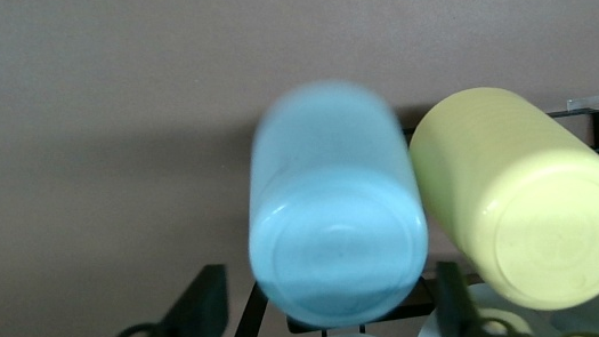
how much do we translate the arm in the plane perpendicular to the gripper's axis to target the light blue cup at x=338, y=240
(Unit: inches) No need to be exact. right: 0 in, then up: 1 in
